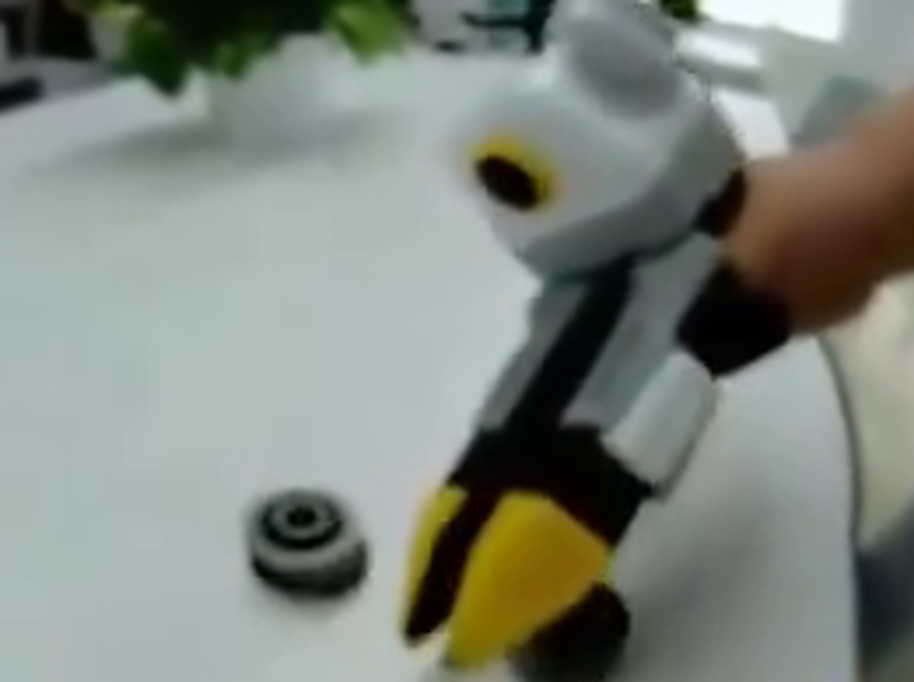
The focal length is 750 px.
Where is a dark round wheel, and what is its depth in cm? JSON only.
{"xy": [309, 547], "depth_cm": 24.5}
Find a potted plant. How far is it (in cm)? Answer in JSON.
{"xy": [239, 1], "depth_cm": 68.2}
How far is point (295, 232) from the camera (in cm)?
55.4
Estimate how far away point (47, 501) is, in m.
0.281
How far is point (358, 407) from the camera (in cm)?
35.3
